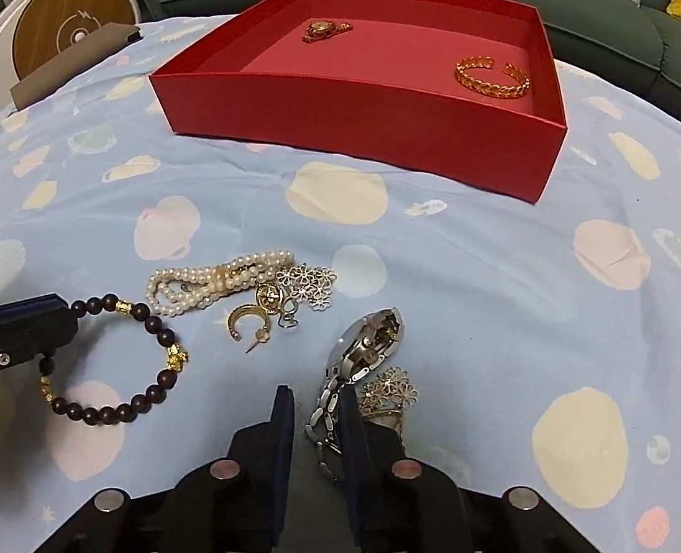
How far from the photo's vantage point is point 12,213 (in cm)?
21.6

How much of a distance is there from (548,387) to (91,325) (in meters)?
0.206

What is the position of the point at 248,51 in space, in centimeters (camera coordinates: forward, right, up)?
(28.0, -7.5, 19.3)

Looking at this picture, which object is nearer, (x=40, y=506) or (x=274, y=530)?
(x=274, y=530)

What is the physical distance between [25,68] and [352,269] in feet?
3.810

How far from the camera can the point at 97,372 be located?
14.4 centimetres

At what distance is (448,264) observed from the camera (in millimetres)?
162

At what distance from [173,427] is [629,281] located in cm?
21.8

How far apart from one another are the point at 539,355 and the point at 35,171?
0.378 meters

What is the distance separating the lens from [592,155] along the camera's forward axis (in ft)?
0.666

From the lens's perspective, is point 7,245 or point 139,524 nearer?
point 139,524

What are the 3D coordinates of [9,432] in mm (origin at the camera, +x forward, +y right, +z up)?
(124, -164, -76)

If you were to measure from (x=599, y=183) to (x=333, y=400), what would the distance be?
0.651ft

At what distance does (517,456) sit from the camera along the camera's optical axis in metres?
0.116

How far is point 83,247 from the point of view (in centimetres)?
18.6

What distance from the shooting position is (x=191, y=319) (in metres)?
0.156

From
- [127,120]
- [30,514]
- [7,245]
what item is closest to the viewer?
[30,514]

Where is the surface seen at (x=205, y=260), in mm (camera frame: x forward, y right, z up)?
(172, -63, 8)

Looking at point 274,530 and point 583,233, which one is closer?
point 274,530

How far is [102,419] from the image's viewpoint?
0.422 feet

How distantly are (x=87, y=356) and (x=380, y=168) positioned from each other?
17.5 cm

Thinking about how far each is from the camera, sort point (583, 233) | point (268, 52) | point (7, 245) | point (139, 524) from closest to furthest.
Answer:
point (139, 524), point (583, 233), point (7, 245), point (268, 52)

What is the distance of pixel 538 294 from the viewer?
5.94 inches
